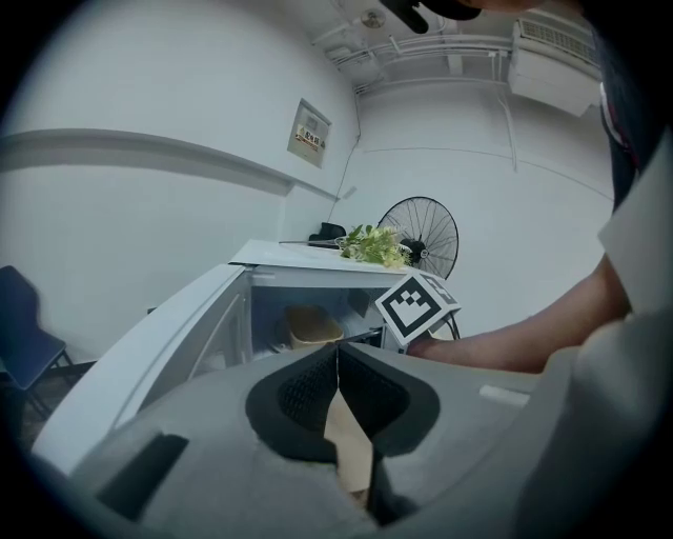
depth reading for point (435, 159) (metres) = 1.29
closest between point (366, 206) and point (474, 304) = point (474, 304)
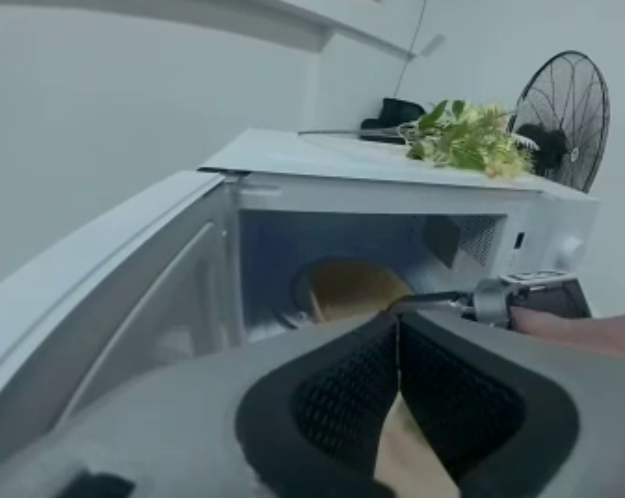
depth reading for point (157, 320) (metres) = 0.14
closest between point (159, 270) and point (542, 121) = point (159, 270)
